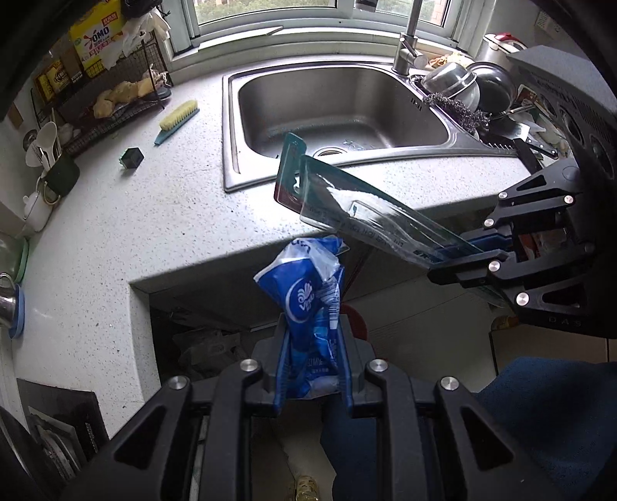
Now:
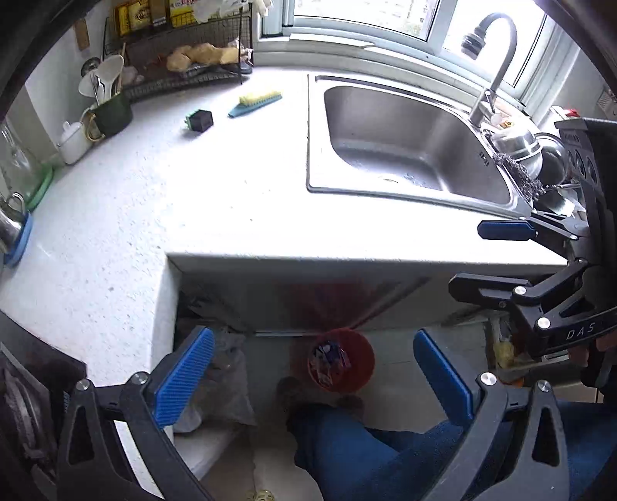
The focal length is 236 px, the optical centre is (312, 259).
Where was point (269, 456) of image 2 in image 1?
[297, 442]
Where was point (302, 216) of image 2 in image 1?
[223, 217]
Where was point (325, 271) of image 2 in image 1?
[257, 259]
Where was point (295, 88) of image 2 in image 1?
[210, 96]
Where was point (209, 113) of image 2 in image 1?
[136, 149]
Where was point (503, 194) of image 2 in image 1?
[442, 134]
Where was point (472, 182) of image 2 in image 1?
[411, 130]
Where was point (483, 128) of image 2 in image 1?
[411, 74]
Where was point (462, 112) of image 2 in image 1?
[385, 65]
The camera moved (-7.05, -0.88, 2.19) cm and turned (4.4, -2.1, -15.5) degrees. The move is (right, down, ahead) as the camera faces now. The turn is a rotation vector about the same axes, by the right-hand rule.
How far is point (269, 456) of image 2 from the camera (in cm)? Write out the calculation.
Same point in image 1: (297, 442)
Lens distortion: too large to triangulate
Depth ≈ 66.1 cm
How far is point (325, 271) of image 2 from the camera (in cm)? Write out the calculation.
Same point in image 1: (257, 259)
Lens distortion: small
Corrected for the turn = (257, 259) rotated by (-4.4, 2.1, 15.5) degrees = (265, 263)
Disparity in x = 265 - 325 = -60 px
Pixels from centre = 265 - 312 = -47 px
Depth = (focal length * move right - pixels from centre * move ahead) / disparity = (236 * (-7.05) - (-47) * 2.19) / (-60) = (-1663.8 - (-102.93)) / (-60) = -1560.87 / (-60) = 26.0 cm
